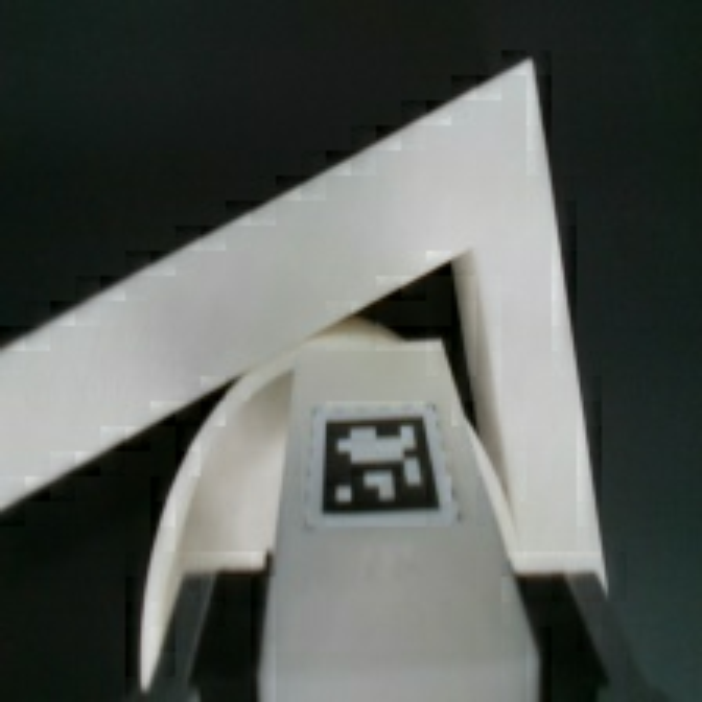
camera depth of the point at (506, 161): 12.2 centimetres
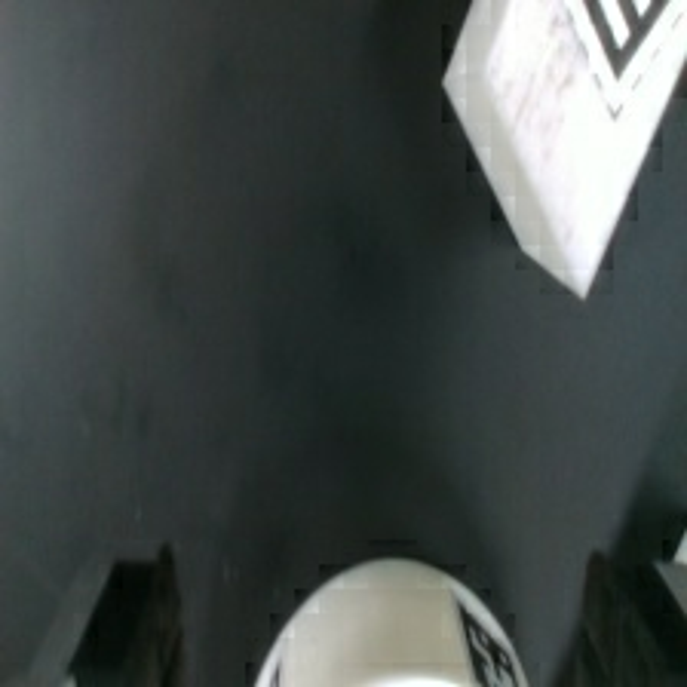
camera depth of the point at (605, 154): 10.0 centimetres
